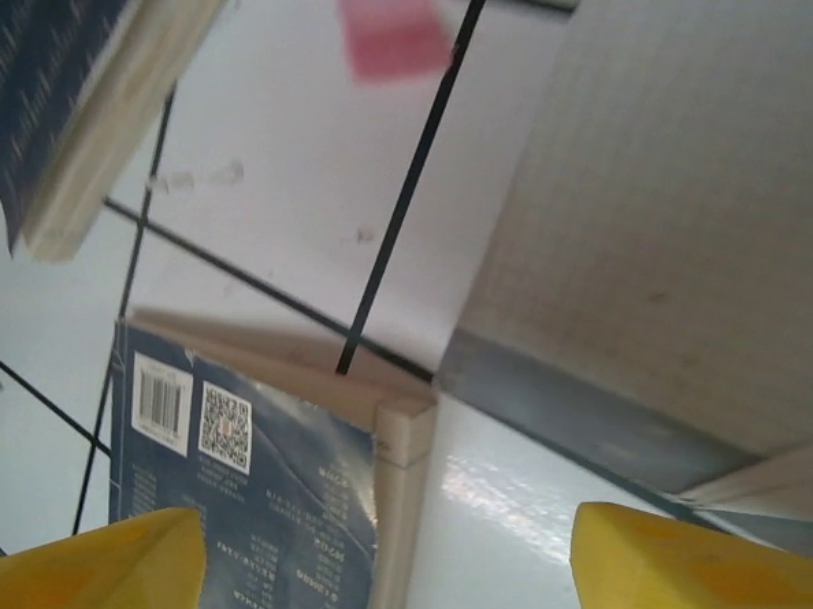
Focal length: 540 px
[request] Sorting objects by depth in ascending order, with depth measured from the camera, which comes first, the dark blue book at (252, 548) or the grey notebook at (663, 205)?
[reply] the grey notebook
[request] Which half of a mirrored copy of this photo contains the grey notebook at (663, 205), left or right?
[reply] left
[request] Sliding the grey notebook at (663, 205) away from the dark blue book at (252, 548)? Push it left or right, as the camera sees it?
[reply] right
